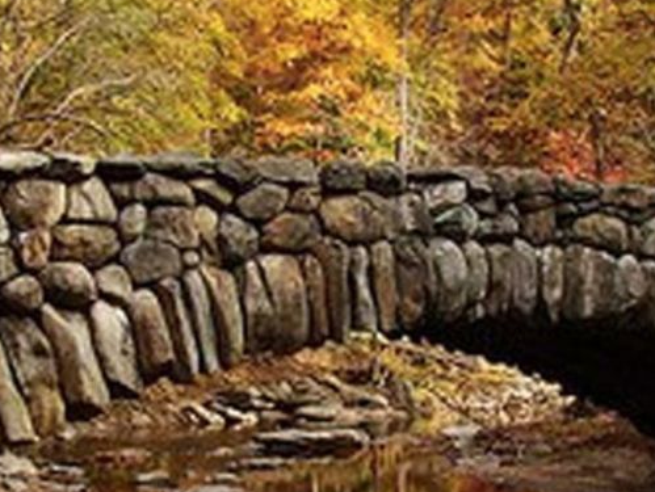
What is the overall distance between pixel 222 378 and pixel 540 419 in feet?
15.3

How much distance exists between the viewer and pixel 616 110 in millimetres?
15560

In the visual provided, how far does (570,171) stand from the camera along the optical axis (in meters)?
19.1

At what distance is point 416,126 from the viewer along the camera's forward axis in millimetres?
21729

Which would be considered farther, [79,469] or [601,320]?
[79,469]

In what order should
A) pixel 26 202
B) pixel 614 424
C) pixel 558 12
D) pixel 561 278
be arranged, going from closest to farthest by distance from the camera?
1. pixel 26 202
2. pixel 561 278
3. pixel 614 424
4. pixel 558 12

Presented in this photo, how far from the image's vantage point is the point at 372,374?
19264mm

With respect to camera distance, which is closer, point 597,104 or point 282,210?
point 282,210

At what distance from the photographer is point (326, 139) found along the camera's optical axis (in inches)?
778

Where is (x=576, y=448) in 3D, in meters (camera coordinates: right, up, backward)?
(3.03, -2.46, -15.47)

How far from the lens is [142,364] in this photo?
247 inches

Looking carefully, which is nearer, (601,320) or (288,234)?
(288,234)

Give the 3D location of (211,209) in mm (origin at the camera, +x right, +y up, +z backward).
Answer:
(-589, 185, -6544)

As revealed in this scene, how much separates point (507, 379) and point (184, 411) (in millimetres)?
6511

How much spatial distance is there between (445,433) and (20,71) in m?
7.14

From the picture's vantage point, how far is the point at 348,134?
19.7 meters

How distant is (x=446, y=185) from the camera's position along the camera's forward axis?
24.6 feet

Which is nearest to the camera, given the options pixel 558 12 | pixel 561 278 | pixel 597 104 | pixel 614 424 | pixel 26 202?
pixel 26 202

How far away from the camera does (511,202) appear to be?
782cm

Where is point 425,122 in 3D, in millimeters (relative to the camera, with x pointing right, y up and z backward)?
(1736, 2167, -22689)

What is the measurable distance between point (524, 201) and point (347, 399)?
1061 cm

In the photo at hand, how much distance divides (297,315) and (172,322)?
2.50 ft

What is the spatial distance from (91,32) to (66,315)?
39.7ft
